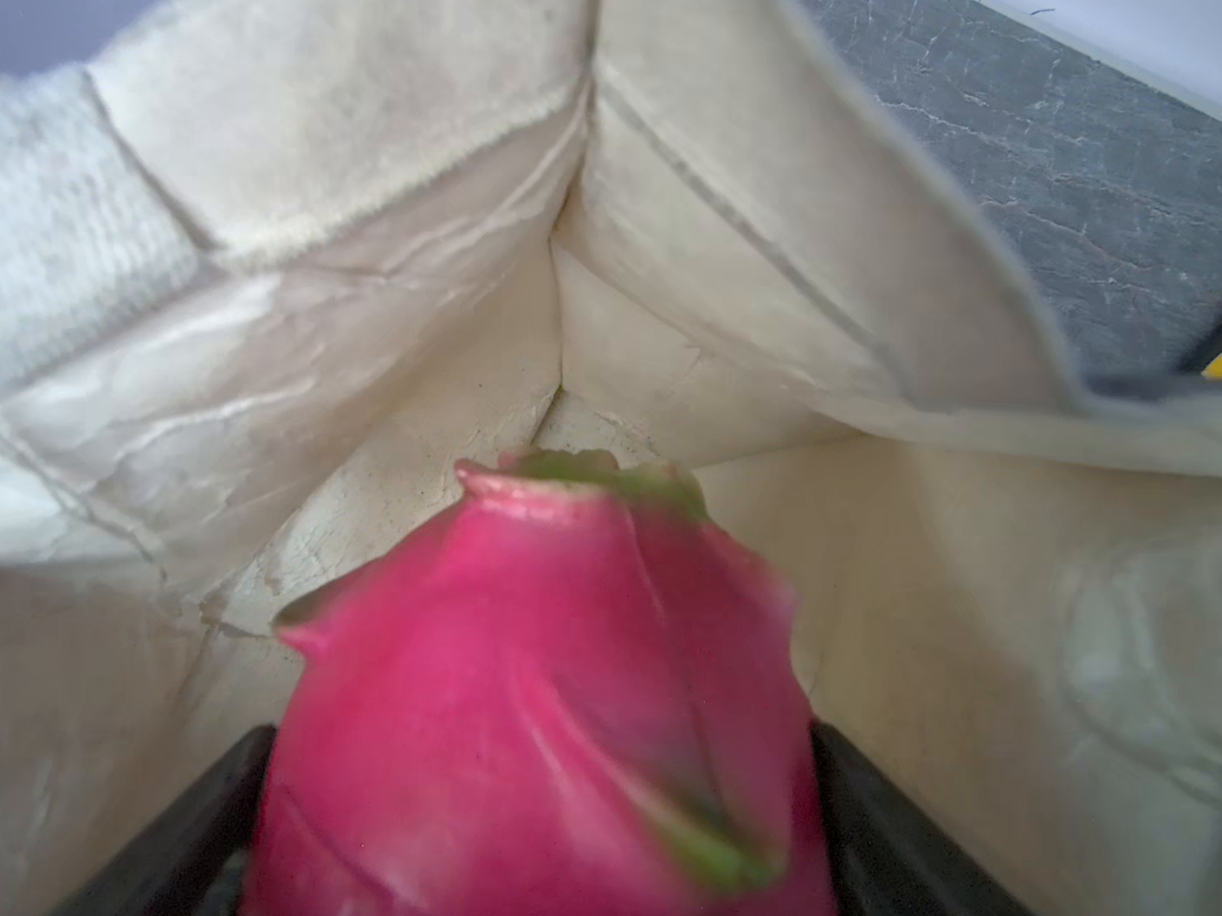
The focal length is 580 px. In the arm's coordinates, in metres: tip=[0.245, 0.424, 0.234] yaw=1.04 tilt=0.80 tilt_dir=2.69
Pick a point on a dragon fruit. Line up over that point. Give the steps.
Dragon fruit: pixel (543, 790)
Where the gripper would land: (531, 758)
Offset right in the image ≈ 0.005 m
Offset up in the image ≈ 0.004 m
Image right, in the arm's axes = (cos(yaw), sin(yaw)) = (cos(1.04), sin(1.04)) = (0.506, 0.862)
Image up, in the arm's axes = (-sin(yaw), cos(yaw)) = (-0.862, 0.506)
Move = offset right × image right + offset up × image up = 0.005 × (0.506, 0.862) + 0.004 × (-0.862, 0.506) = (-0.001, 0.006) m
New position = tip + move = (0.245, 0.424) + (-0.001, 0.006) = (0.244, 0.430) m
Distance to move = √((-0.001)² + 0.006²) = 0.006 m
Lined up to begin with (within 0.02 m)? 0.006 < 0.02, so yes
